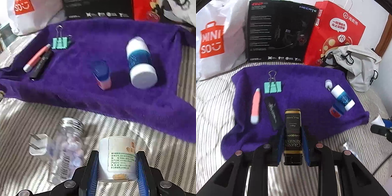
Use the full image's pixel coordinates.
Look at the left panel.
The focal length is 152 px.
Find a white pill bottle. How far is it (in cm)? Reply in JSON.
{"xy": [117, 158], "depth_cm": 9.9}
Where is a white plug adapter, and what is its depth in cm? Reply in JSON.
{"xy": [38, 144], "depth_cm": 16.7}
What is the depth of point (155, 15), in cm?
28.6
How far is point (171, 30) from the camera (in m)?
0.24
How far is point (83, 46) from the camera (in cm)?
29.2
